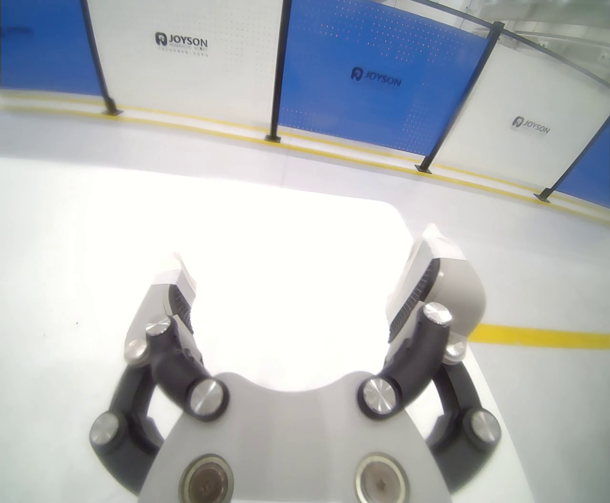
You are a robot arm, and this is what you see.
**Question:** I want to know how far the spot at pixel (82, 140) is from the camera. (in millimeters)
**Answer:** 1578 mm

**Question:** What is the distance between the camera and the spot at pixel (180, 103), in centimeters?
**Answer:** 184.7 cm

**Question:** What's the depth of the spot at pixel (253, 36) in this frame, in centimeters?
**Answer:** 153.7 cm

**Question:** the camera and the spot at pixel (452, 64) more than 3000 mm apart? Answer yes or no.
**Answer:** no

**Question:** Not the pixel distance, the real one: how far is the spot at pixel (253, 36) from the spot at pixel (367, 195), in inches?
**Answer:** 53.9 in

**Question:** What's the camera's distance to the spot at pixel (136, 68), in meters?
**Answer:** 1.667 m

